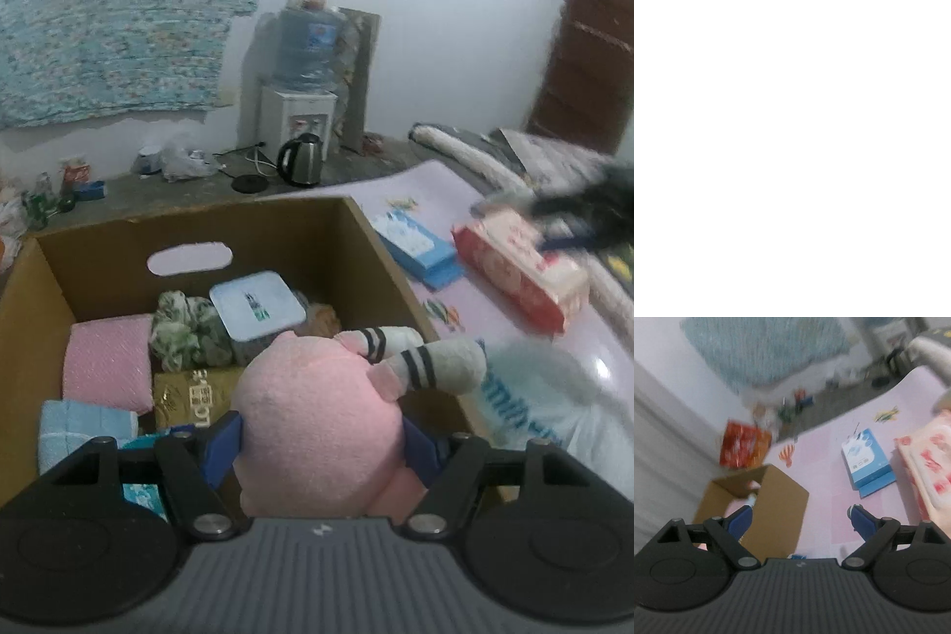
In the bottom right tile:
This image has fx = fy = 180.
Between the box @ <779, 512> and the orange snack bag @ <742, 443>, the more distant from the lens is the orange snack bag.
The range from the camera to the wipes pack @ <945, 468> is 18.4 cm.
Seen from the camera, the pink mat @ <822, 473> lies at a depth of 44.3 cm.
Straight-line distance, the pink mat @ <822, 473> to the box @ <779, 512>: 15.5 cm.
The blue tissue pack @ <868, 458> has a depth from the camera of 33.5 cm.
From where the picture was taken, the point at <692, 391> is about 133.7 cm away.
